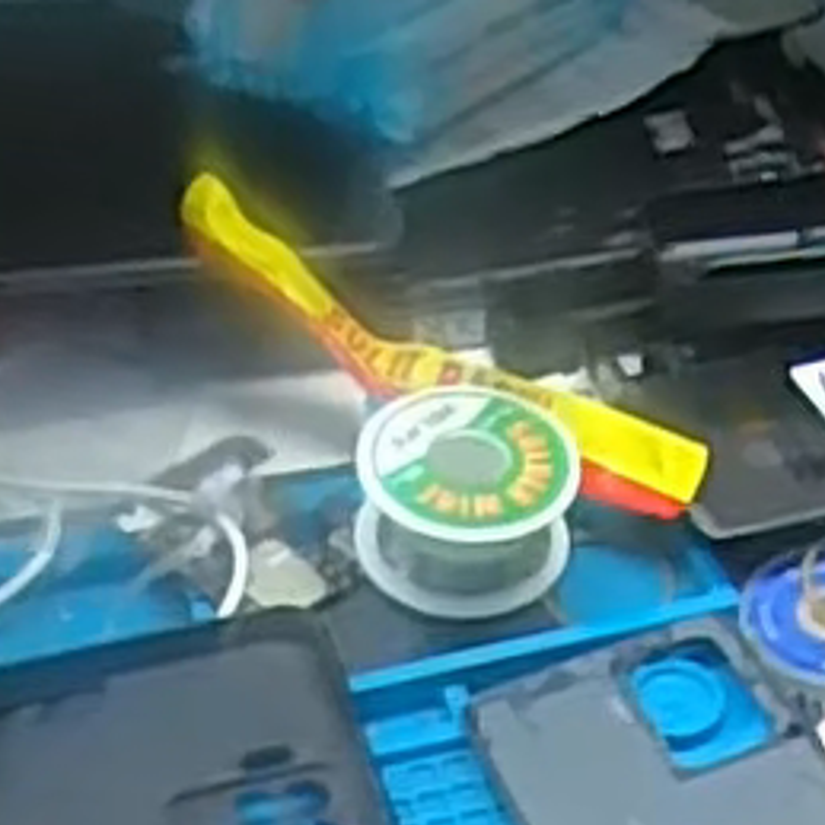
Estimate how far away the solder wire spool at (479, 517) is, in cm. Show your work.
Endpoints: (466, 385), (466, 621)
Actual size ≈ 5.9 cm
Apparent size = 621 - 385 = 236 px
Focal length ≈ 1920 px
Depth = focal length · actual size / apparent size = 1920 · 5.9 / 236 = 48.0 cm
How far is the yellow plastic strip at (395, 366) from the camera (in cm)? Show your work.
Endpoints: (184, 224), (693, 505)
Actual size ≈ 15.3 cm
Apparent size = √((693 - 184)² + (505 - 224)²) = 581 px
Depth = focal length · actual size / apparent size = 1920 · 15.3 / 581 = 50.6 cm
